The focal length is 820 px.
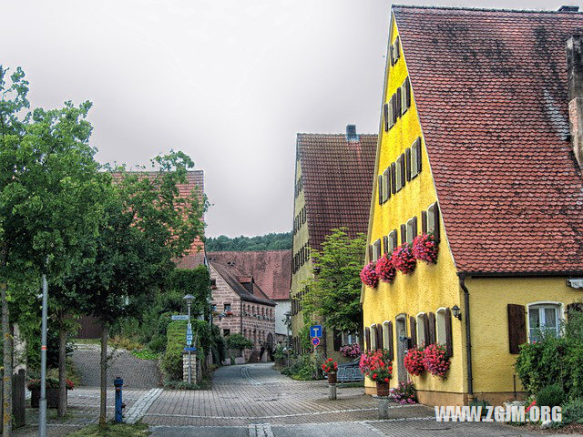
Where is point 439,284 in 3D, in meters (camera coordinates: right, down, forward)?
(3.96, 1.77, 22.05)

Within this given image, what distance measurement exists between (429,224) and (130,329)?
2369 cm

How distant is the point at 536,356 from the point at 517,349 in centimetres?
135

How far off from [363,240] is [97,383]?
1456 centimetres

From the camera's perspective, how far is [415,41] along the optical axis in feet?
85.8

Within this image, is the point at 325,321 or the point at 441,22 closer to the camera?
the point at 441,22

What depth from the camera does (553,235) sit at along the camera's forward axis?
21.3m

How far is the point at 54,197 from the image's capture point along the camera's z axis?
13.6 m

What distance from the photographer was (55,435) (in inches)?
672

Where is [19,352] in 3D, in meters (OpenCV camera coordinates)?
(-8.68, 4.29, 26.31)

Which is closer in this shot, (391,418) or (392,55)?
(391,418)

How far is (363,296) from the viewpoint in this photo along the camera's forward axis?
31.7m

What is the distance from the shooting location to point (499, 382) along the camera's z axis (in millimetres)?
20125

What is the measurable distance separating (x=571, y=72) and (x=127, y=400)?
56.3 feet

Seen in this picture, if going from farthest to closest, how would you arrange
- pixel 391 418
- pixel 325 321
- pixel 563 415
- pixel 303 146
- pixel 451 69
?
1. pixel 303 146
2. pixel 325 321
3. pixel 451 69
4. pixel 391 418
5. pixel 563 415

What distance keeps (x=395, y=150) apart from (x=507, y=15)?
625 cm

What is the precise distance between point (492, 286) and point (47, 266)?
439 inches

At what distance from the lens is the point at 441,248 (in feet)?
71.6

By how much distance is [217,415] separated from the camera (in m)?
22.7

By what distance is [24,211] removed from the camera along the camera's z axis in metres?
13.1

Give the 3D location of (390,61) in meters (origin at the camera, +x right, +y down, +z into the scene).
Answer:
(3.38, -5.37, 28.17)

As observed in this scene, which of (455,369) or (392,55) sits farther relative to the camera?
(392,55)

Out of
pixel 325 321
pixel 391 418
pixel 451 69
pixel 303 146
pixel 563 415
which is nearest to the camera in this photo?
pixel 563 415
